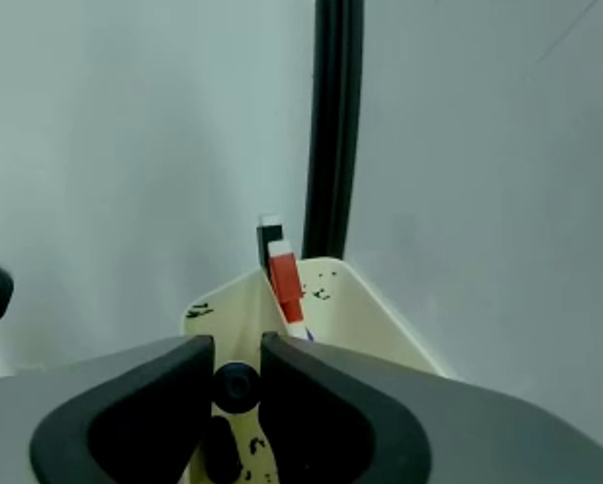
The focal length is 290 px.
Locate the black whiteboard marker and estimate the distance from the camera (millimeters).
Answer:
(233, 390), 108 millimeters

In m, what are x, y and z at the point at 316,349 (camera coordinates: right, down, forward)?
(0.006, 0.038, 0.106)

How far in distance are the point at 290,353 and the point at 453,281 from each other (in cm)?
6.6

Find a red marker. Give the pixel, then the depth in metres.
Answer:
(284, 283), 0.157 metres

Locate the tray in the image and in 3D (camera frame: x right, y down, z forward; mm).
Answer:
[359,302], at (34, 36, 180)

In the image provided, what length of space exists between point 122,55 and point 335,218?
1.671 feet

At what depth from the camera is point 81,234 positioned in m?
0.511

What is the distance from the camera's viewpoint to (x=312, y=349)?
10.6 cm

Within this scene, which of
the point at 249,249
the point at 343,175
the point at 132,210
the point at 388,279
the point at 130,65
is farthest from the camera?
the point at 249,249

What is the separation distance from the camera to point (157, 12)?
39.1 centimetres

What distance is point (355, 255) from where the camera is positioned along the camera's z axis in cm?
18.5

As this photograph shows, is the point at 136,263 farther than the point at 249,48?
Yes

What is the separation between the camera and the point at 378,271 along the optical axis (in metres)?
0.163

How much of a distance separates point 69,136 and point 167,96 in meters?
0.209

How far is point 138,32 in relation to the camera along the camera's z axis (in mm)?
394

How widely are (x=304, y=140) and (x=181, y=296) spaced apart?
459mm

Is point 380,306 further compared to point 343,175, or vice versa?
point 343,175

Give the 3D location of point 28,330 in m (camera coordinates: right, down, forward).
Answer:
(-0.658, 0.257, 0.550)

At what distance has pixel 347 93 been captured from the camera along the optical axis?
0.158 meters

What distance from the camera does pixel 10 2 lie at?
0.864 feet
